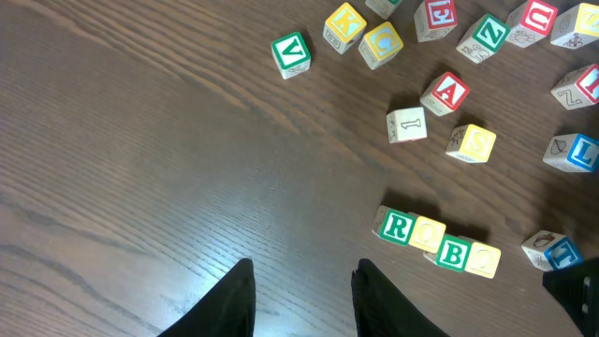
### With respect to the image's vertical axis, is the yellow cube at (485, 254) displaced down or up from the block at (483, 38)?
Down

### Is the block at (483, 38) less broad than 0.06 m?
Yes

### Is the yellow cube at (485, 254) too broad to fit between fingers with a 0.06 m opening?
No

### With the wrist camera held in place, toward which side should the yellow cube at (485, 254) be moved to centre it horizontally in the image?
Left

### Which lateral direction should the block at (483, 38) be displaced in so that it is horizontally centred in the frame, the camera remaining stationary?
Left

